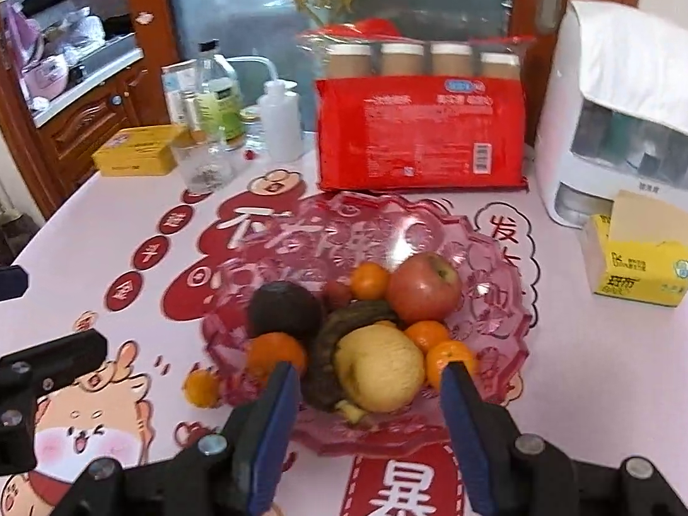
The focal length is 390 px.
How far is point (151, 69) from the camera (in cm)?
60.5
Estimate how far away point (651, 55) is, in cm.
28.0
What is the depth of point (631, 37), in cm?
28.2
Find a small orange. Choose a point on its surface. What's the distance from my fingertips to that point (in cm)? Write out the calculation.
Where the fingertips would meet: pixel (372, 376), depth ≈ 12.9 cm
Small orange: pixel (436, 355), depth ≈ 28.2 cm
Ahead = object depth − fingertip depth = 28.2 − 12.9 = 15.3 cm
Right of the fingertips ≈ 4.9 cm
Down from the fingertips ≈ 2.7 cm
Straight-line distance = √(ahead² + right² + down²) = √(15.3² + 4.9² + 2.7²) = 16.3 cm
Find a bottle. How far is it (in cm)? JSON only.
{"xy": [278, 108], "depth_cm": 52.5}
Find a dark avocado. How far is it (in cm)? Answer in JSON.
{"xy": [285, 307], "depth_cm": 30.4}
